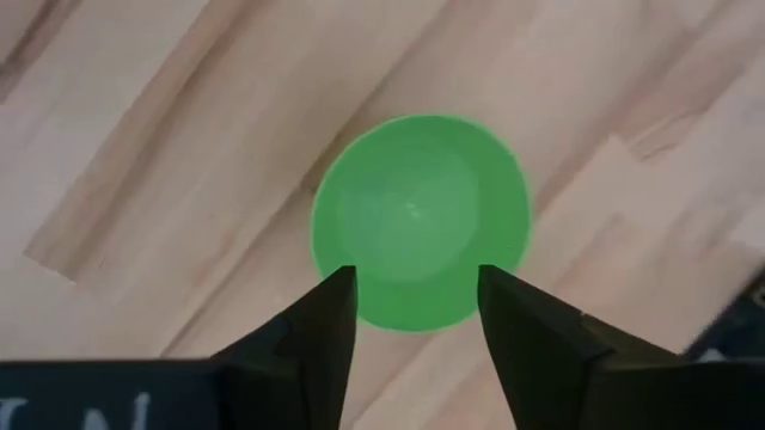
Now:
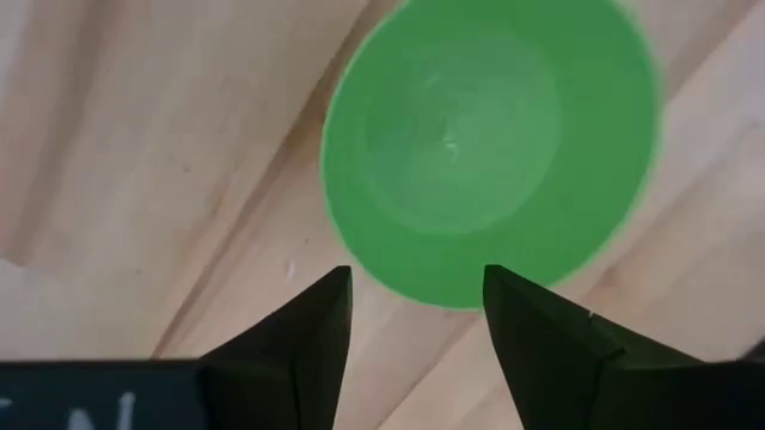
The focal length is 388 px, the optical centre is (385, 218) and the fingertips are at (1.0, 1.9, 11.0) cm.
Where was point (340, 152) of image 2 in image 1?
[323, 216]
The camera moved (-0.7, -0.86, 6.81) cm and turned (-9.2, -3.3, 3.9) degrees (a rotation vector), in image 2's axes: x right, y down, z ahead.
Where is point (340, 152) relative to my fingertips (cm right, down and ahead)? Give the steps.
Match in image 1: (323, 216)
Lens distortion: small
With the camera's turn undone = (323, 216) rotated by (9.2, 3.3, -3.9) degrees = (343, 157)
Shift in y = 157 - 152 = 5 px, too small to triangulate
Depth by eye ≈ 14.8 cm
Right of the camera = (x - centre x) · depth / focal length = (340 - 385) · 14.8 / 388 = -1.7 cm
Down from the camera = (y - centre y) · depth / focal length = (152 - 218) · 14.8 / 388 = -2.5 cm
Offset = (right, down, depth) - fingertips = (-1.7, -2.5, 14.8) - (1.0, 1.9, 11.0) = (-2.7, -4.4, 3.8) cm
Is that point where the fingertips would close? no
